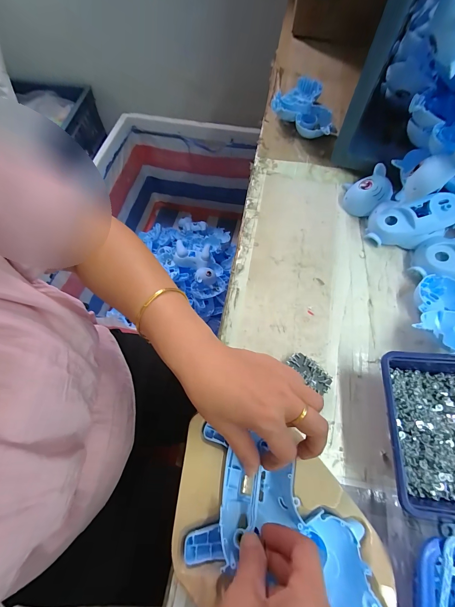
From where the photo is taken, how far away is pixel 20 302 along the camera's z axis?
19.2 cm

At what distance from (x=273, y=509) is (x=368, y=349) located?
21.0cm

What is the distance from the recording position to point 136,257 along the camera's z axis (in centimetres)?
29.8

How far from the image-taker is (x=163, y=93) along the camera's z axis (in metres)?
1.049

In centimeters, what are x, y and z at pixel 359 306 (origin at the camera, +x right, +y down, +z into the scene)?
(17.8, 0.5, 36.2)

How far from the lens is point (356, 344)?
1.114 ft

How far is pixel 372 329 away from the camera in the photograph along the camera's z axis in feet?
1.140

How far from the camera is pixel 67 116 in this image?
1.102m

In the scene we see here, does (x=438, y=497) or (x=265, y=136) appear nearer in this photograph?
(x=438, y=497)

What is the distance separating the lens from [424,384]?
29.0 centimetres

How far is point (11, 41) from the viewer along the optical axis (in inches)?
44.53

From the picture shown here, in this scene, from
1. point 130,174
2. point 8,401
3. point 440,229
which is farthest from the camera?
point 130,174

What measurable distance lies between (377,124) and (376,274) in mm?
326

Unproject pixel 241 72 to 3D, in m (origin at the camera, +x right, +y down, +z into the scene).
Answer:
(0.041, -0.646, 0.764)

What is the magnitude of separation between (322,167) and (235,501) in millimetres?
506

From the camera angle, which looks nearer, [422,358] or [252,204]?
[422,358]

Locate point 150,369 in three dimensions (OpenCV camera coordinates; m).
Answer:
(-0.171, 0.149, 0.607)

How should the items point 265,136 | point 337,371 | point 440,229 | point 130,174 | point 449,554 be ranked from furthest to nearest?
1. point 130,174
2. point 265,136
3. point 440,229
4. point 337,371
5. point 449,554

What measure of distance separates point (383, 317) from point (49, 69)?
1.621 meters

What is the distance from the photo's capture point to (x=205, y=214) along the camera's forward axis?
1.350 metres

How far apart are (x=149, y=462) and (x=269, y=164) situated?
1.820 ft

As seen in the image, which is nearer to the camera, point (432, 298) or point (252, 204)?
point (432, 298)

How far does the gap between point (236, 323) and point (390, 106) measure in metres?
0.479
